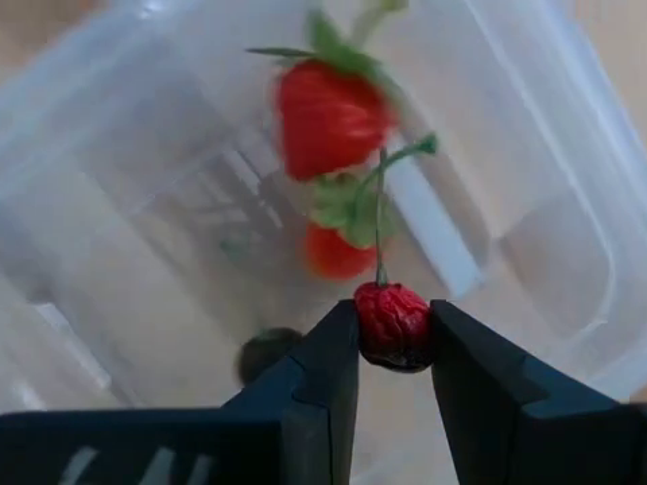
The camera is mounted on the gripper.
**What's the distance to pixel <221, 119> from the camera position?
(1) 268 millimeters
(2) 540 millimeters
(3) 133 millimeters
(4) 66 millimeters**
3

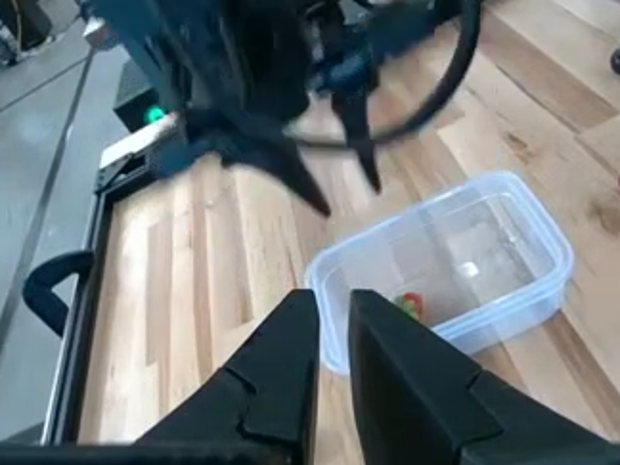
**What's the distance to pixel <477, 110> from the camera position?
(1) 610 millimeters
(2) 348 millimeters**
1

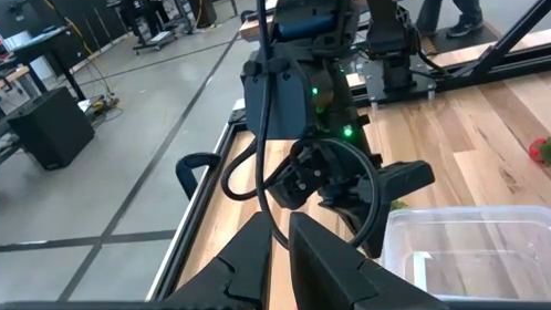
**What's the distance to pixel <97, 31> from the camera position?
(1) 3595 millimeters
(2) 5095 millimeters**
2

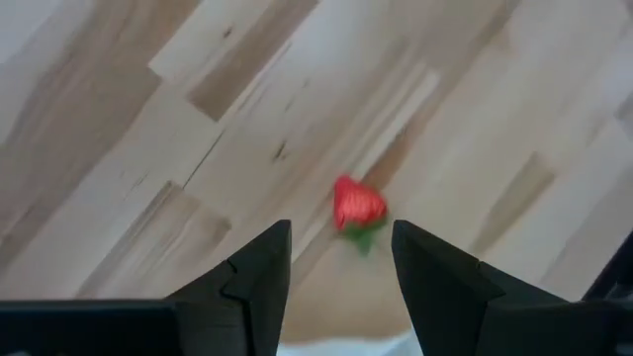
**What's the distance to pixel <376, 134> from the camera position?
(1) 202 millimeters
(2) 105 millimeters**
1

